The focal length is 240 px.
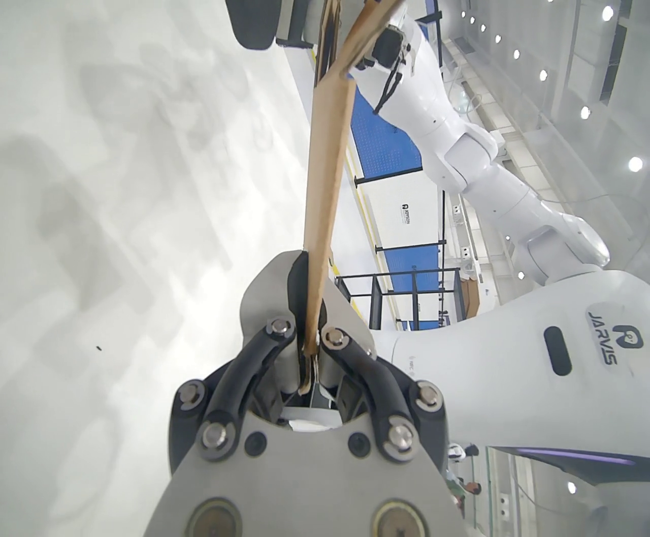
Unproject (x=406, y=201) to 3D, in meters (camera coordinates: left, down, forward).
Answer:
(-1.353, -1.013, 3.405)

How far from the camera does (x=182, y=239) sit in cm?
24.7

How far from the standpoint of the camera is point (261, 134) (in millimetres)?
398

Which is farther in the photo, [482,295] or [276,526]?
[482,295]

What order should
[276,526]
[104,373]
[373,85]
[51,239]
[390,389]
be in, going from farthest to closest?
[373,85], [104,373], [51,239], [390,389], [276,526]

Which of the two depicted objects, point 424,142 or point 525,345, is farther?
point 424,142

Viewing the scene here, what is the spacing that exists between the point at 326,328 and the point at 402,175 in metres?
3.598

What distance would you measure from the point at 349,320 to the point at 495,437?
1.442 ft

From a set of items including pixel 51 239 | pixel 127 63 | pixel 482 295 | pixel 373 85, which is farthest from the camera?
pixel 482 295

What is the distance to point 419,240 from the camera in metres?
3.716

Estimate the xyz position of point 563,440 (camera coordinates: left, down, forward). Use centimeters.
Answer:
(-32.4, 21.4, 27.5)

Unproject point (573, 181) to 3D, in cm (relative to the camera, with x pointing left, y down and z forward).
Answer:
(-403.3, -140.8, 341.5)

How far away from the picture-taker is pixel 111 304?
18.2 centimetres

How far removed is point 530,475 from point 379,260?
4.373 m

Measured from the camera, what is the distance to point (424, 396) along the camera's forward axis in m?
0.071

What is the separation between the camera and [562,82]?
10.452 ft

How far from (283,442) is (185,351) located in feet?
0.730

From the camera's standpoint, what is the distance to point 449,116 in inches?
14.64

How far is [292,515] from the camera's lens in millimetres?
45

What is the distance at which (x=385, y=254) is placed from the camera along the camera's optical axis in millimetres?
3925

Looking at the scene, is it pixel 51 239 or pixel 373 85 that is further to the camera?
pixel 373 85

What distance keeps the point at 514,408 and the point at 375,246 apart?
12.444 feet

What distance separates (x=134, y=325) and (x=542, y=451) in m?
0.530
